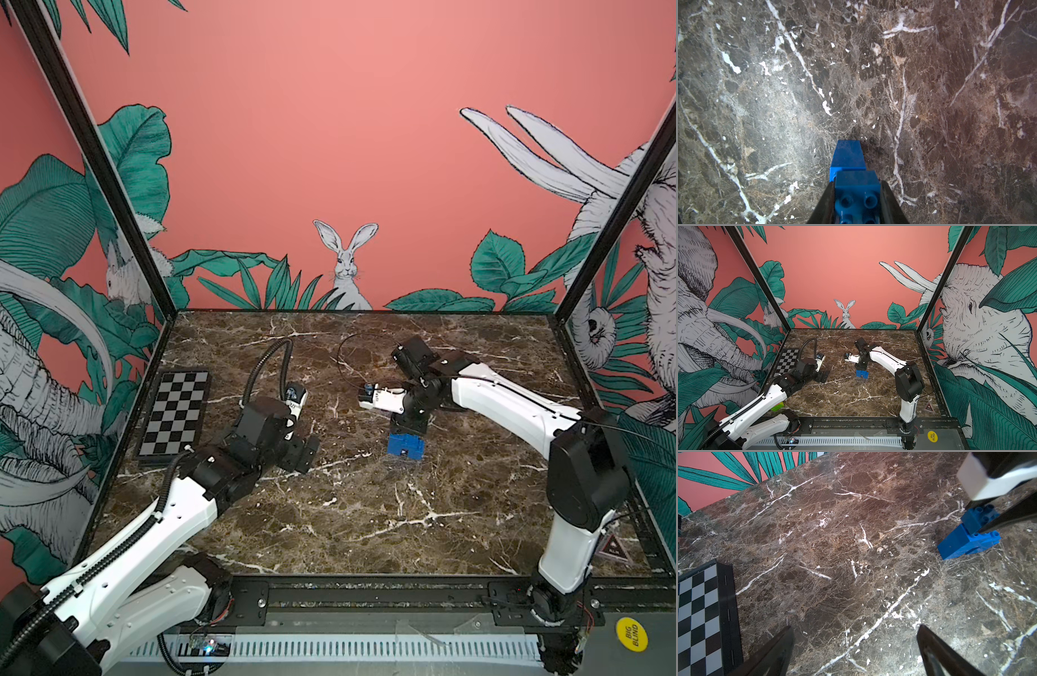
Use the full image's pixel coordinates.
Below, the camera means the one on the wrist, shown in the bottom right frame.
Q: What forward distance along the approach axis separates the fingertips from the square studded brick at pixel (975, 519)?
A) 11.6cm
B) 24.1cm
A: A) 11.6cm
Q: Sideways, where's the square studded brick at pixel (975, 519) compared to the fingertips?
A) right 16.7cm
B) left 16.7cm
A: A) right 16.7cm
